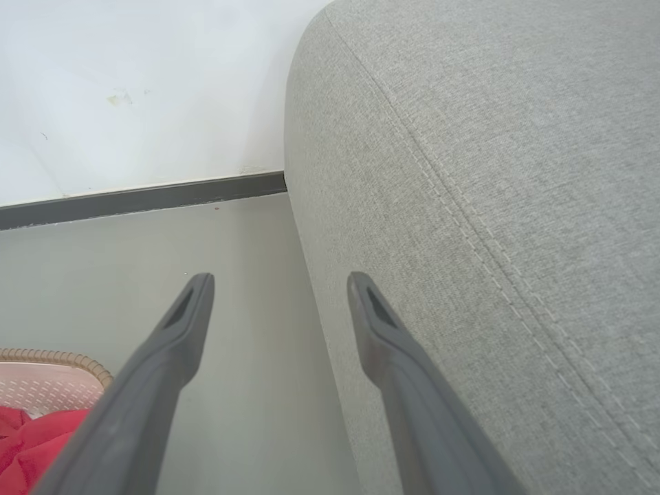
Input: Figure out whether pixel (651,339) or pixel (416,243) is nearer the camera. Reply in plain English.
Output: Pixel (651,339), it seems.
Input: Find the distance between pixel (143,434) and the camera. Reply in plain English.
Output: It's about 5.6 cm away.
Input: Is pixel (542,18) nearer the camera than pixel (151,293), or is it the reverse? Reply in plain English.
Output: Pixel (542,18) is nearer.
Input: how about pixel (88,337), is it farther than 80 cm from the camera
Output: nope
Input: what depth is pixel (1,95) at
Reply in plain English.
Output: Estimated at 38.8 cm.
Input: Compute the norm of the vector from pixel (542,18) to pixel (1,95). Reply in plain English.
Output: About 58.9 cm, straight-line.
